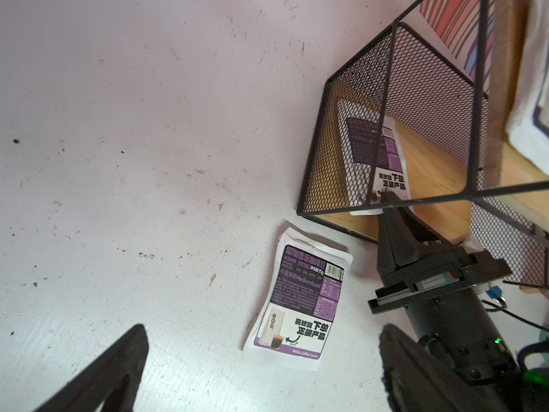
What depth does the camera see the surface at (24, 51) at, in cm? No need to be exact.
Around 17 cm.
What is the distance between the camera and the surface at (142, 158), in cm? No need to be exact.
Around 20 cm.
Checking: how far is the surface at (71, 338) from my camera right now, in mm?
Around 170 mm.
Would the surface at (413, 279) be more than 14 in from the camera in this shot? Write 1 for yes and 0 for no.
0
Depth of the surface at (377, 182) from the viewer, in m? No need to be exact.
Around 0.27 m.
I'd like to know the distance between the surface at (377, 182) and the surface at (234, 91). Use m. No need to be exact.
Around 0.18 m.
